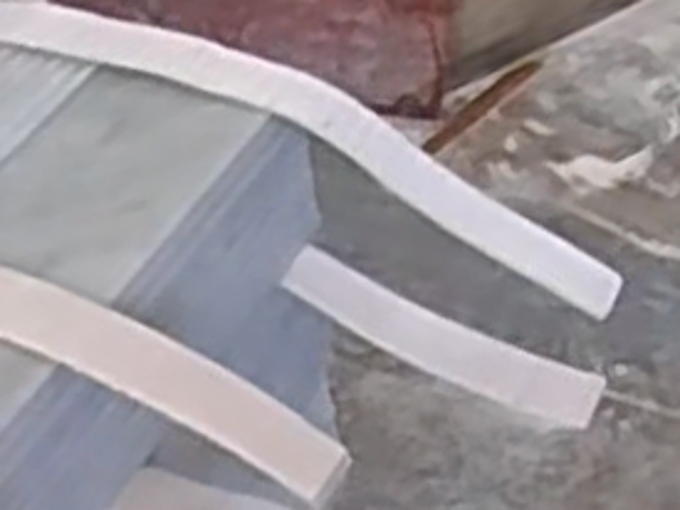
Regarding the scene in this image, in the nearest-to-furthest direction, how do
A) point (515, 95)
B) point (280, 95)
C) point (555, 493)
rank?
point (280, 95) → point (555, 493) → point (515, 95)

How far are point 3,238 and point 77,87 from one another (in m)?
0.125

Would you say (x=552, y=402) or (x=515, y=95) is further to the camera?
(x=515, y=95)

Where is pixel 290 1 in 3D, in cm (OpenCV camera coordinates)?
(-6.9, -35.5, 226.3)

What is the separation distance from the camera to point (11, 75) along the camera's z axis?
86.1 cm

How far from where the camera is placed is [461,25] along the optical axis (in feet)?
7.725

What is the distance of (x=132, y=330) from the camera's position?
697 mm

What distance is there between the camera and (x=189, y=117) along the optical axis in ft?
2.736

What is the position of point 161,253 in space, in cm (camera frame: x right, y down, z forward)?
(-8.4, -0.1, 76.6)

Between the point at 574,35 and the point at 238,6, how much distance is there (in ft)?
1.979

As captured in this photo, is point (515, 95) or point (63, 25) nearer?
point (63, 25)

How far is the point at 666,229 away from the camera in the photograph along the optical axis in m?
2.222

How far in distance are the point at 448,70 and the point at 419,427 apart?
625 mm

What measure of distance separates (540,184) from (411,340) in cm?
140.6

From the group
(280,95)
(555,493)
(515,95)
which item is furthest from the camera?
(515,95)

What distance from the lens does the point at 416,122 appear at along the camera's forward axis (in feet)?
7.781

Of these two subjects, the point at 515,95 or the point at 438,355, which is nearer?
the point at 438,355

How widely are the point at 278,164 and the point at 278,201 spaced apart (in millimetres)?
21

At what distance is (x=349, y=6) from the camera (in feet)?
7.402

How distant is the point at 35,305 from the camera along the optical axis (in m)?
0.715

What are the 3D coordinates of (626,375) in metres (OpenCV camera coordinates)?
(0.347, 0.145, 1.961)

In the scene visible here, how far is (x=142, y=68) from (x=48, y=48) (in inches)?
2.10

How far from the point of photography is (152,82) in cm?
85.9
